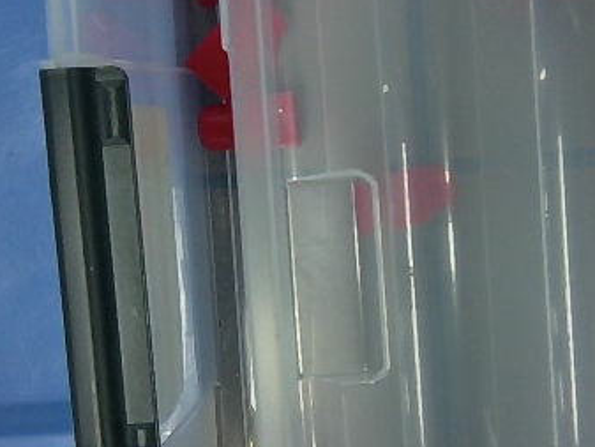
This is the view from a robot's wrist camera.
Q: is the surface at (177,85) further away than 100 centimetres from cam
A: no
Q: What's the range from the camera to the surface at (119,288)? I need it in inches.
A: 12.1 inches
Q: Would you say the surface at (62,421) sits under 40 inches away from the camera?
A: yes
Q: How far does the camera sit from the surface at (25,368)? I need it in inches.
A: 19.8 inches
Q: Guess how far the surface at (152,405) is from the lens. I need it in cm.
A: 30.8 centimetres
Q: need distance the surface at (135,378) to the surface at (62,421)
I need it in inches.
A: 8.3 inches
